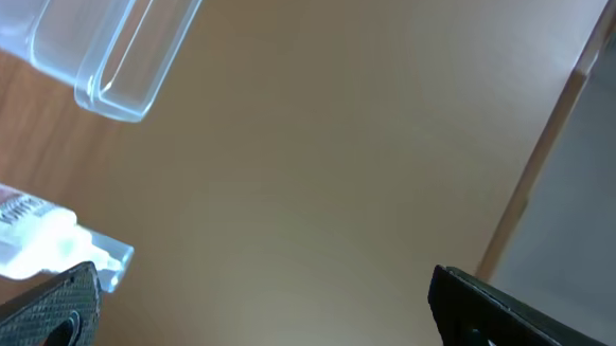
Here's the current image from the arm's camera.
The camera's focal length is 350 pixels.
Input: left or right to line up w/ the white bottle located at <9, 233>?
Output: Left.
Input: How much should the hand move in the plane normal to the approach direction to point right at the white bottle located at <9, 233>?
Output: Left 14.4 centimetres and down 4.5 centimetres.
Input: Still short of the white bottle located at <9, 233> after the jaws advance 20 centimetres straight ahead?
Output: No.
